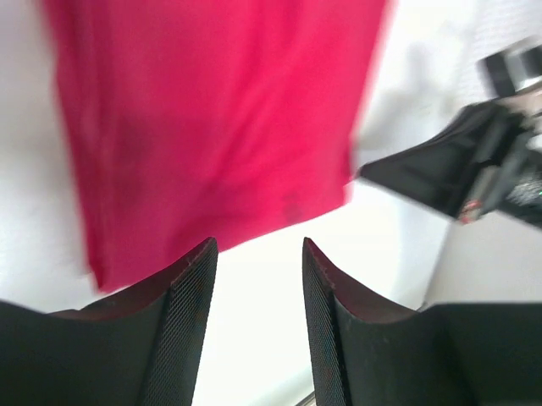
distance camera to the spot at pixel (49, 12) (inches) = 5.6
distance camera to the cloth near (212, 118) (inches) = 8.3
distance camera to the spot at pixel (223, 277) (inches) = 10.8
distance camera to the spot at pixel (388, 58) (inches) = 14.0
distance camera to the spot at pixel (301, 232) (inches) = 13.1
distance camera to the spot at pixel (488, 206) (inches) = 10.9
